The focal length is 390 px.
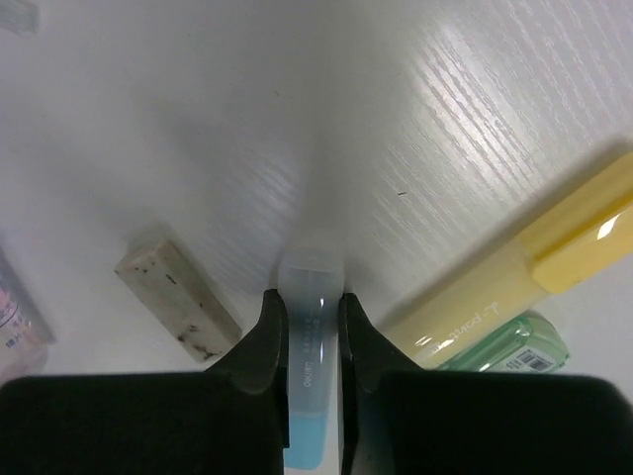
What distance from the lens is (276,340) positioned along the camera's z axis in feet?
0.326

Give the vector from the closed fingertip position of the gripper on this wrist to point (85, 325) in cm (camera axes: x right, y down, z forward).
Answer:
(-10.2, 1.5, 2.1)

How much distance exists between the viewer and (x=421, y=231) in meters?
0.131

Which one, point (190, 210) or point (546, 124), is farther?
point (190, 210)

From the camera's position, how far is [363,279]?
0.144 m

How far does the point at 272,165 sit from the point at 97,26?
0.060 m

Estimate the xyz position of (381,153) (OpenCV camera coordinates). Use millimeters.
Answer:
(17, -27, 118)

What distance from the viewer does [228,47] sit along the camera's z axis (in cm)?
10.6

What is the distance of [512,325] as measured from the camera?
0.143 metres

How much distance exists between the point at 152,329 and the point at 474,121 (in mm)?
149

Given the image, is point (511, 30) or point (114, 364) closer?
point (511, 30)

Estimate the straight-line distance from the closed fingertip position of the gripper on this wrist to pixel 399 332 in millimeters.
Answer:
36

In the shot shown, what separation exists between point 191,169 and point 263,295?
5.0 cm

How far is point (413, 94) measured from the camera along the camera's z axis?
0.355ft

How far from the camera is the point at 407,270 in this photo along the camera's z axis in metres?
0.140

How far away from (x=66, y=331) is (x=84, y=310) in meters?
0.019

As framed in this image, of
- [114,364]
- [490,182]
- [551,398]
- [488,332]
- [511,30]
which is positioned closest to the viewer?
[551,398]

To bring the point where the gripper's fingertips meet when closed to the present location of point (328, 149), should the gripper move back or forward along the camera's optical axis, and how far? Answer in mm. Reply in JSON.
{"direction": "back", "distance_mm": 30}

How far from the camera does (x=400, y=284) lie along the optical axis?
0.471ft

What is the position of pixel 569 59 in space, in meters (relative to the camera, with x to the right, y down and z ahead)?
(0.064, -0.048, 0.100)

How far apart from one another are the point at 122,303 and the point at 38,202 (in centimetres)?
4.9

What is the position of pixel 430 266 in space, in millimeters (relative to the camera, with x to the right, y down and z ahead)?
(38, 9, 138)

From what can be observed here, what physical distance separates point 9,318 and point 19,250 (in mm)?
32

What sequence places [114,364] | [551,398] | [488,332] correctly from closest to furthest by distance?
[551,398], [488,332], [114,364]

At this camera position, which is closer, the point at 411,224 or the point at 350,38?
the point at 350,38

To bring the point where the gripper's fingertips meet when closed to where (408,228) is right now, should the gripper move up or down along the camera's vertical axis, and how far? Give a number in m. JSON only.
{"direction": "up", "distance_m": 0.026}

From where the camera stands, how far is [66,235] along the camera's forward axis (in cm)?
14.4
